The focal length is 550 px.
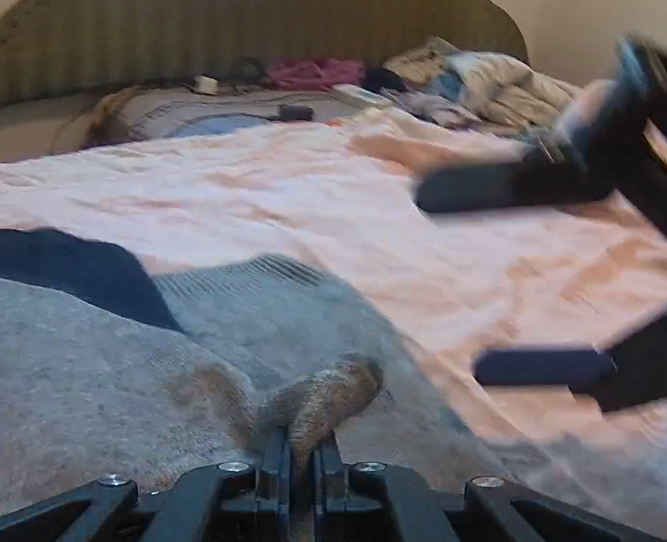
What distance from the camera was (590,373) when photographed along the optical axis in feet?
0.644

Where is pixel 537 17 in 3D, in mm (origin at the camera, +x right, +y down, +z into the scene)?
(900, -1115, 2090)

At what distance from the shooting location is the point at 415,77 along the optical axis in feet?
5.220

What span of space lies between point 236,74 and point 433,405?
138.9cm

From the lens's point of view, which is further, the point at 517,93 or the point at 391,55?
the point at 391,55

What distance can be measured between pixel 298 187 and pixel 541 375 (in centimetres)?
37.5

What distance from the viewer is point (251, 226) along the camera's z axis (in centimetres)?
44.2

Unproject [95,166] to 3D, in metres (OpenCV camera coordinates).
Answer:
(-0.275, -0.125, 0.585)

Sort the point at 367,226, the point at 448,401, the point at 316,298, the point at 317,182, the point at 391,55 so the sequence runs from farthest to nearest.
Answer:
the point at 391,55 > the point at 317,182 > the point at 367,226 > the point at 316,298 > the point at 448,401

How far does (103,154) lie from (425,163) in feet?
1.278

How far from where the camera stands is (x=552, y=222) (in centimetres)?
49.6

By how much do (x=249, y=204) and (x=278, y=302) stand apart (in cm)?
19.4

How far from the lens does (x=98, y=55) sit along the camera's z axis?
3.959 ft

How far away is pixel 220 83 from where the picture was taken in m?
1.355

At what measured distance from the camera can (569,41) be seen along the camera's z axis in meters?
2.014

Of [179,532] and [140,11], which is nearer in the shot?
[179,532]

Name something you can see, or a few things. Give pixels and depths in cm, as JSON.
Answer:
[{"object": "wrinkled pale-pink cotton sheet", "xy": [236, 188], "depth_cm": 53.3}]

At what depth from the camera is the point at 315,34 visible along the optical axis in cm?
153.0
